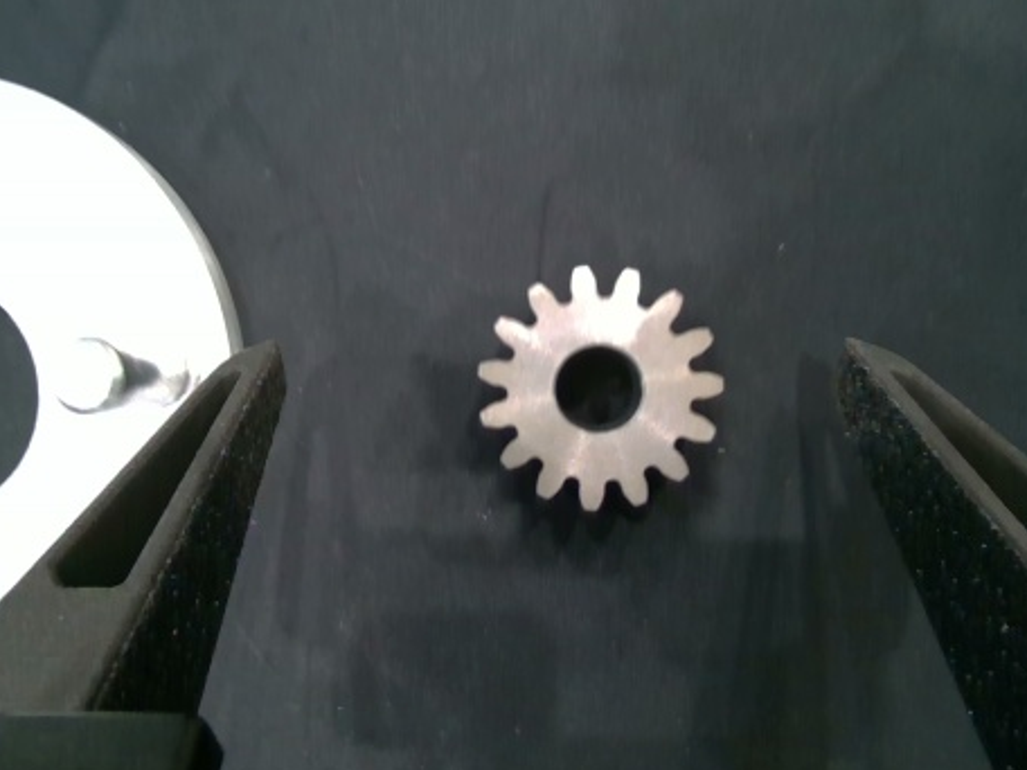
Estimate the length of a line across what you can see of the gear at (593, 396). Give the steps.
True size ≈ 3.7 cm
Endpoints: (530, 460), (679, 311)
Apparent size = √((679 − 530)² + (460 − 311)²) = 211 px
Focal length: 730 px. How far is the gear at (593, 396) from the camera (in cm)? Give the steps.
Distance from the camera = focal length × true size / apparent size = 730 × 3.7 / 211 = 12.8 cm
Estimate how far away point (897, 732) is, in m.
0.15
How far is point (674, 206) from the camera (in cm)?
14.7
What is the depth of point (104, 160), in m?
0.15
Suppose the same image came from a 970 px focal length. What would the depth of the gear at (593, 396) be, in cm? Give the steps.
Distance from the camera = focal length × true size / apparent size = 970 × 3.7 / 211 = 17.0 cm
